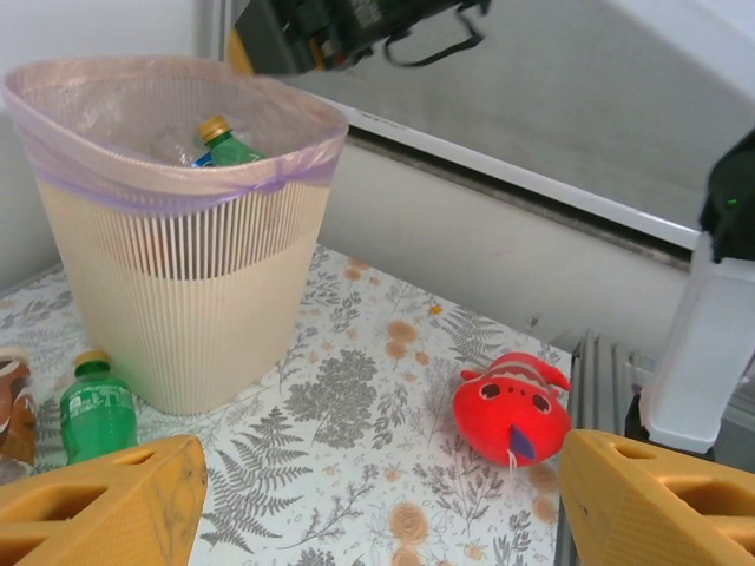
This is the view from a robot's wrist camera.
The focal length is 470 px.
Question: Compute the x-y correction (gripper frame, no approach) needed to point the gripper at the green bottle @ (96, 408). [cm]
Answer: 25.7 cm left, 21.1 cm down

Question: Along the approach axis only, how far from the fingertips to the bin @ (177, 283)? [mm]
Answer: 275 mm

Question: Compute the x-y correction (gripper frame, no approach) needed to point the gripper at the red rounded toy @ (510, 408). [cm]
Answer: 14.2 cm right, 26.1 cm down

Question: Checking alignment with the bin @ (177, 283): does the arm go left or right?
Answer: Left

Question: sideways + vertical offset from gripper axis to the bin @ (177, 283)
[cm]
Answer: 16.7 cm left, 9.3 cm down

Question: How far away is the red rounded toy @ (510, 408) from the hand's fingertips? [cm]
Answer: 43.8 cm

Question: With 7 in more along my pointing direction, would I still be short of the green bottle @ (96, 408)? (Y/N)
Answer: Y

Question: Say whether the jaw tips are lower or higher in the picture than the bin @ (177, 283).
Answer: Lower

